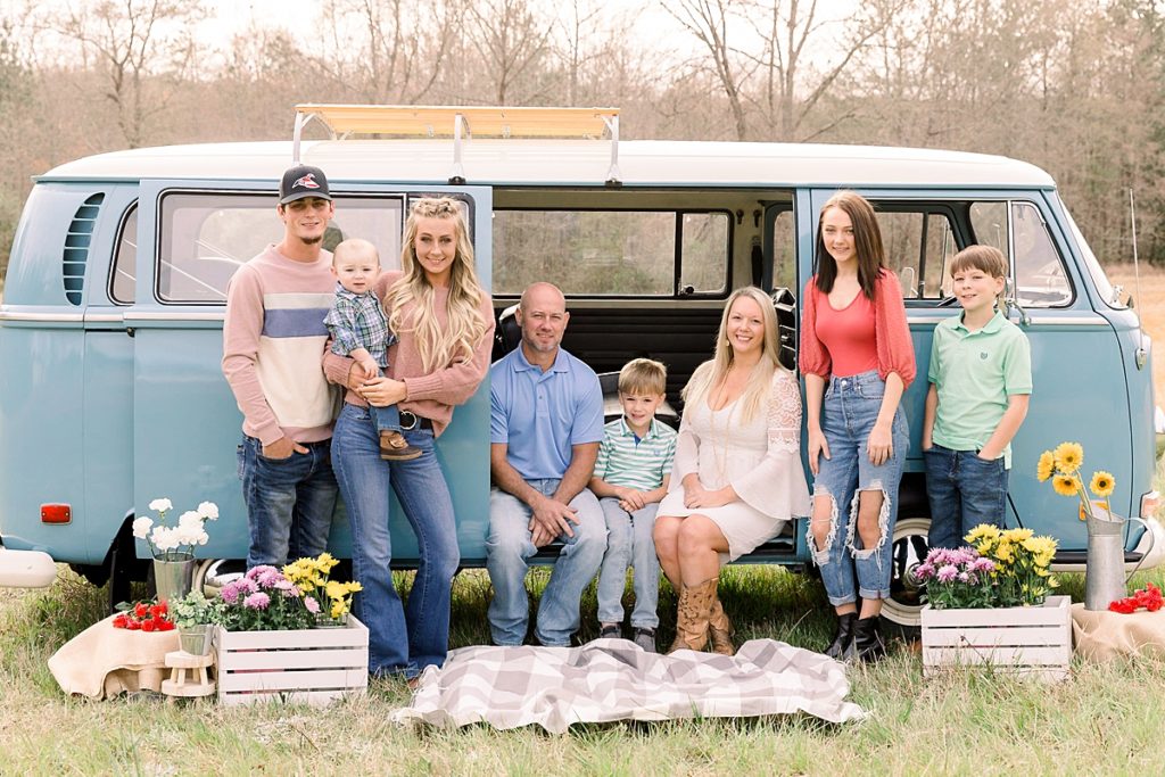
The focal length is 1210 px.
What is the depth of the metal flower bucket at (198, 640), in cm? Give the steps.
Edge pixels: (178, 639), (212, 639)
True size ~ 12.6 cm
Size in the image = 212 - 178 = 34 px
Distance = focal length * true size / size in the image = 1210 * 12.6 / 34 = 448.4 cm
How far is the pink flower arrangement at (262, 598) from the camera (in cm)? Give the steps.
Edge pixels: (215, 608), (320, 605)
True size ~ 38.7 cm
Size in the image = sqrt((320 - 215)**2 + (608 - 605)**2) = 105 px
Distance = focal length * true size / size in the image = 1210 * 38.7 / 105 = 446.0 cm
